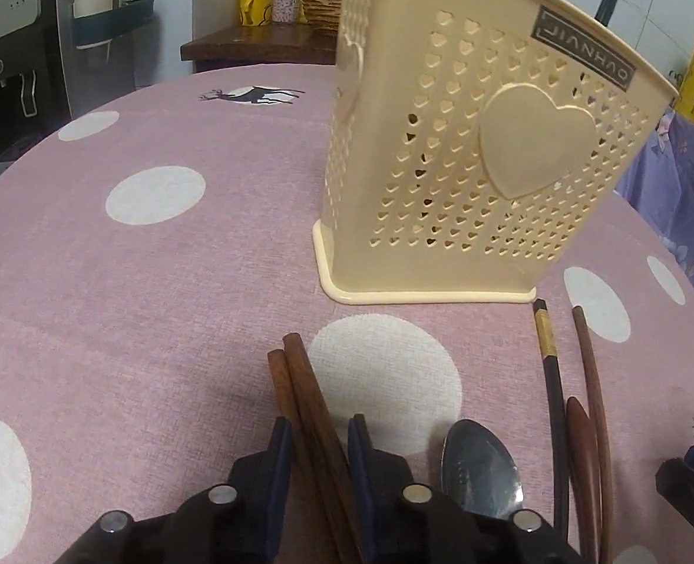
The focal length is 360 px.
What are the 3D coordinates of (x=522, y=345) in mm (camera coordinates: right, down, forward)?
(96, 32, 178)

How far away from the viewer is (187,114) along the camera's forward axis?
0.997 feet

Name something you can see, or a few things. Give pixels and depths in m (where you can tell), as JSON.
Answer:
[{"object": "metal spoon", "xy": [482, 475], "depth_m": 0.109}, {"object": "wooden spoon", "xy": [580, 440], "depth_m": 0.133}, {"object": "pink dotted tablecloth", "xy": [114, 322], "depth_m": 0.144}, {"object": "black chopstick", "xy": [553, 387], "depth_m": 0.159}, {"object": "cream heart-pattern holder", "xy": [468, 175], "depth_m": 0.127}, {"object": "water dispenser", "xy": [20, 75]}]

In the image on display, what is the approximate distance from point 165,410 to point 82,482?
0.048 meters

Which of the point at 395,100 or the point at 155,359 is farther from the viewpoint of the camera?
the point at 155,359

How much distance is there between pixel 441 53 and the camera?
0.087 m

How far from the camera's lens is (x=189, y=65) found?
665 mm

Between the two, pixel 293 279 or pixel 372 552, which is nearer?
pixel 372 552

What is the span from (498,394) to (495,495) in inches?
2.20

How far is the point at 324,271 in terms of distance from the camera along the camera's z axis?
0.594 feet

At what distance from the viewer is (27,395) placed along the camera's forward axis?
109 mm

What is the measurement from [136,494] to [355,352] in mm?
109

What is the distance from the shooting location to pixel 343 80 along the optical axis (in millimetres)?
124

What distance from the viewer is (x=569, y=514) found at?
0.117 m

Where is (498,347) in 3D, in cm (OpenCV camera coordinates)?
(7.9, 3.2, 17.4)

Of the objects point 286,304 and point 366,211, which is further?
point 286,304

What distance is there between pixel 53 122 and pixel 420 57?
0.758 meters

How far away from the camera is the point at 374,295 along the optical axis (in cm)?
17.5
